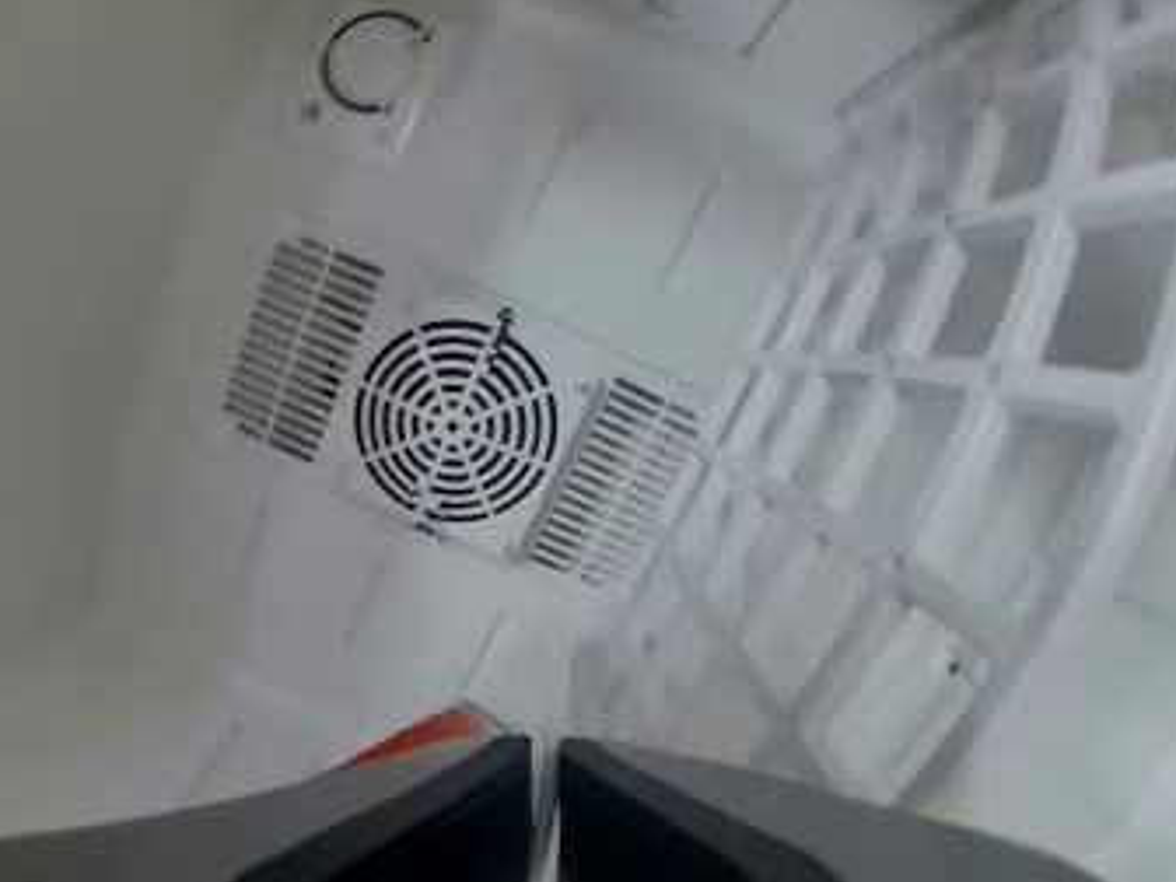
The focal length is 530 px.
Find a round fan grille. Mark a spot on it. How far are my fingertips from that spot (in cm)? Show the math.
Where the fingertips would meet: pixel (503, 733), depth ≈ 10.7 cm
Round fan grille: pixel (453, 404), depth ≈ 19.9 cm
Forward = object depth - fingertip depth = 19.9 - 10.7 = 9.2 cm
Right of the fingertips ≈ -2.5 cm
Down from the fingertips ≈ -8.4 cm
Distance = sqrt(forward^2 + right^2 + down^2) = sqrt(9.2^2 + (-2.5)^2 + (-8.4)^2) = 12.7 cm
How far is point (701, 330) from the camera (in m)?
0.20
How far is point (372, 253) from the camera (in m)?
0.19
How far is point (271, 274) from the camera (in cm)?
19.1
